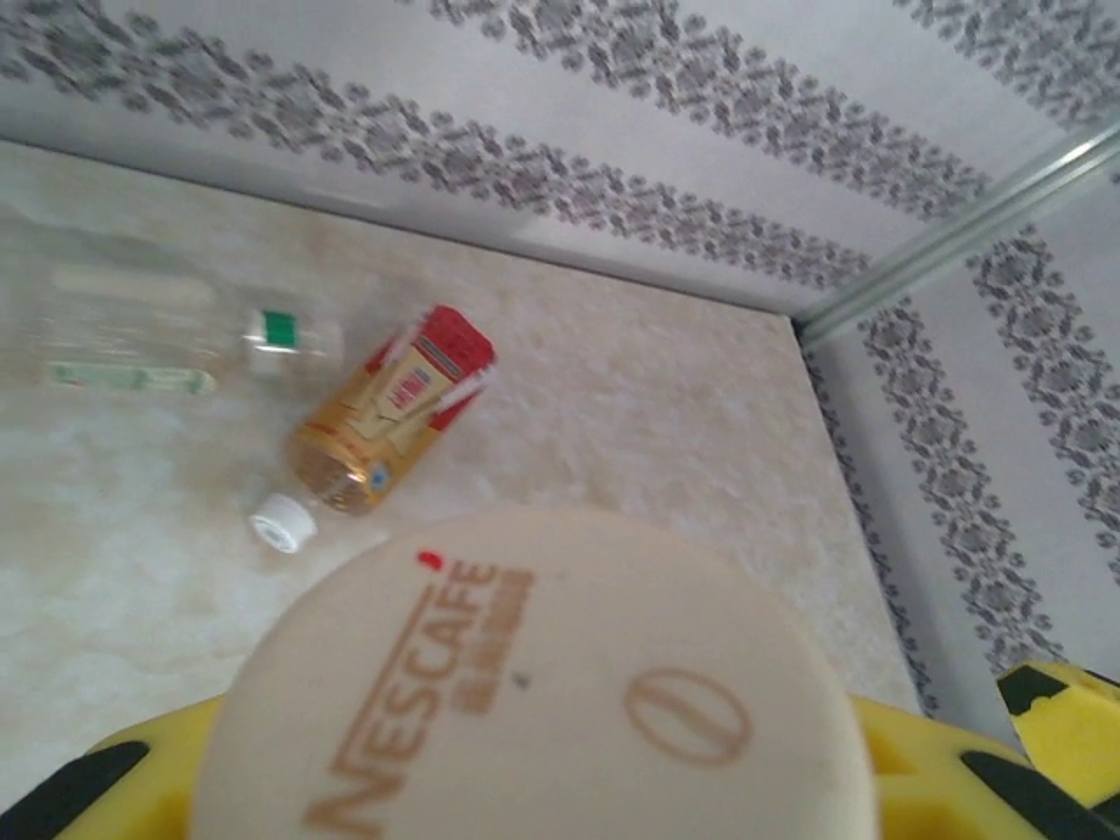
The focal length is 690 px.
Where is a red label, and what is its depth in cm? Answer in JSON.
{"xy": [389, 417], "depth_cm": 39.9}
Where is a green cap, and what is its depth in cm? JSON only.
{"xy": [280, 331], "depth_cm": 40.1}
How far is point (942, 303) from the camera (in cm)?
73.6
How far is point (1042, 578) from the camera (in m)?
0.644
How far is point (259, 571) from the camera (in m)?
0.389
